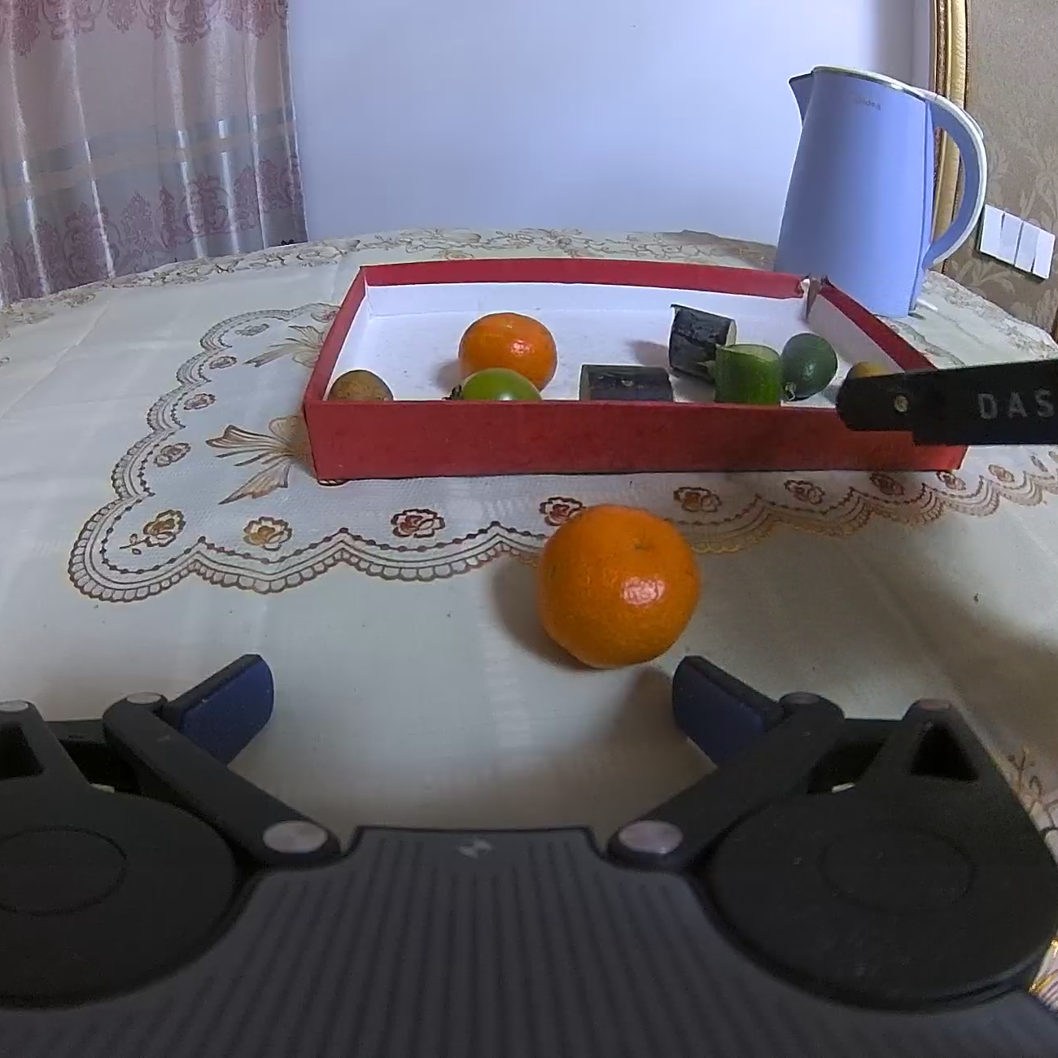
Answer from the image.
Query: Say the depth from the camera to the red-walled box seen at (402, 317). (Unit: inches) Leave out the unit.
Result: 14
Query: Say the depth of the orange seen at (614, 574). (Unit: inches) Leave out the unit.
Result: 5
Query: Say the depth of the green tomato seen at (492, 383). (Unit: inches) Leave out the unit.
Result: 9
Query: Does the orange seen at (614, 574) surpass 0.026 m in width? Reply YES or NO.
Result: YES
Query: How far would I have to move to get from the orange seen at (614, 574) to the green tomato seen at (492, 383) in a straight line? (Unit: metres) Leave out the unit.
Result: 0.10
